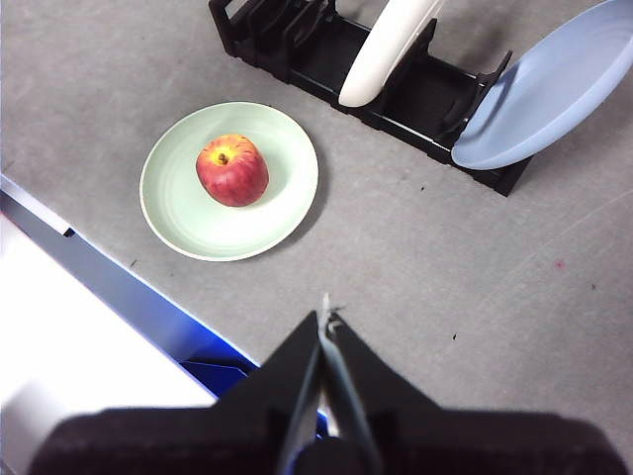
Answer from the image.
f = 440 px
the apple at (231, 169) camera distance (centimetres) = 44.7
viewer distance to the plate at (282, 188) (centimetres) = 50.9
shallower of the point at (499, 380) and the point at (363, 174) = point at (499, 380)
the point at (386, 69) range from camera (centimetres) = 42.0
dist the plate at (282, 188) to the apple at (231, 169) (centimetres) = 7.7
